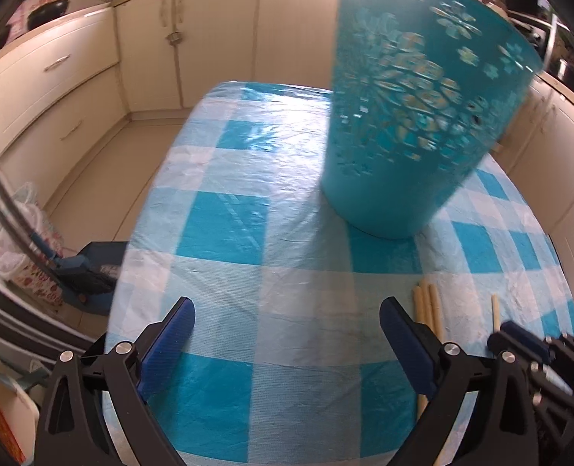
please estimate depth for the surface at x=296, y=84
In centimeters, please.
roughly 84.9cm
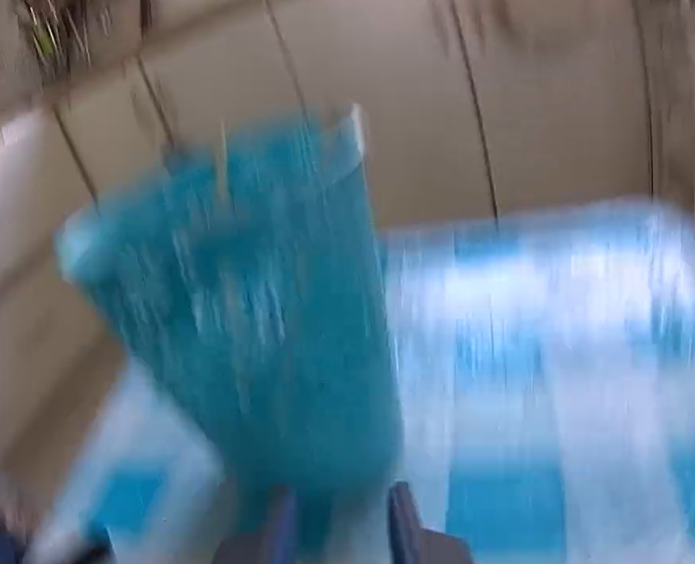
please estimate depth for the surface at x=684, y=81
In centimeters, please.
roughly 62.7cm
